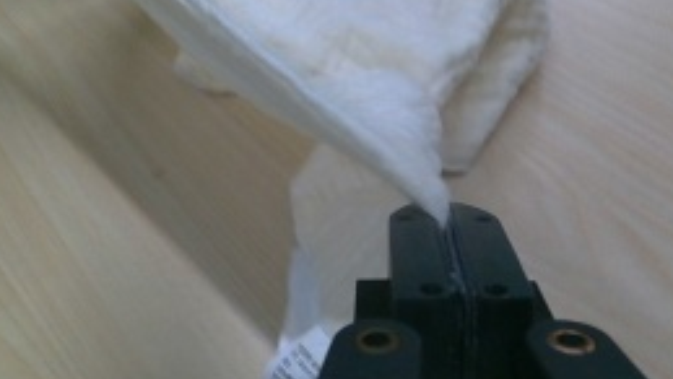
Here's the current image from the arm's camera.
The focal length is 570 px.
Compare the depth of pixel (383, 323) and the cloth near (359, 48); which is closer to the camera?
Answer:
Pixel (383, 323).
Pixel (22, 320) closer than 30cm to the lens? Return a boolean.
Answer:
True
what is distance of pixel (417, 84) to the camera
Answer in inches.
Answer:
7.4in.
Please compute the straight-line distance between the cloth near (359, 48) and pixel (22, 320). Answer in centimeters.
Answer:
15.3cm.
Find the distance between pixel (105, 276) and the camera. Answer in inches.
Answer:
8.1in.
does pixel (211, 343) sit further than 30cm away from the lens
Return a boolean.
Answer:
False
